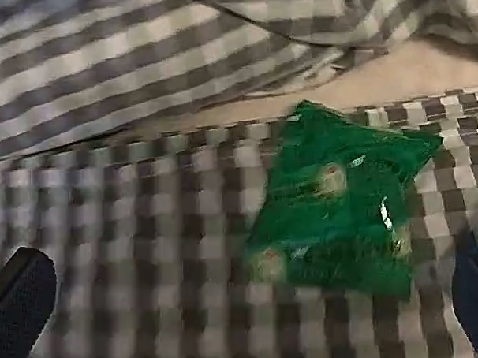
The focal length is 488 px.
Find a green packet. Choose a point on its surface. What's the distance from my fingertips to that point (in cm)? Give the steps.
Where the fingertips would meet: pixel (250, 242), depth ≈ 13.1 cm
Green packet: pixel (338, 202), depth ≈ 18.5 cm
Ahead = object depth − fingertip depth = 18.5 − 13.1 = 5.4 cm
Right of the fingertips ≈ 3.4 cm
Down from the fingertips ≈ -0.1 cm
Total distance = √(ahead² + right² + down²) = √(5.4² + 3.4² + (-0.1)²) = 6.4 cm
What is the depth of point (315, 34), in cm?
21.6
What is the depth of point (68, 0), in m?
0.201
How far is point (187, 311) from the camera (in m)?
0.179
